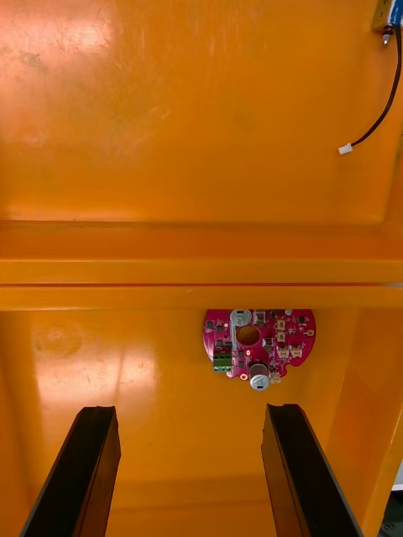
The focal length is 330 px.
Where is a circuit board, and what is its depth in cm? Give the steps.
Pixel: (232, 344)
Endpoints: (205, 346), (312, 346)
Size in pixels = 312 - 205 = 107 px
Real size: about 8.9 cm
Distance from the camera = focal length * real size / size in pixels = 330 * 8.9 / 107 = 27.4 cm
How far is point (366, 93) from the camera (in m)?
0.221
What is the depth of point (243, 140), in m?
0.226
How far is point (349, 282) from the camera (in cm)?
19.8
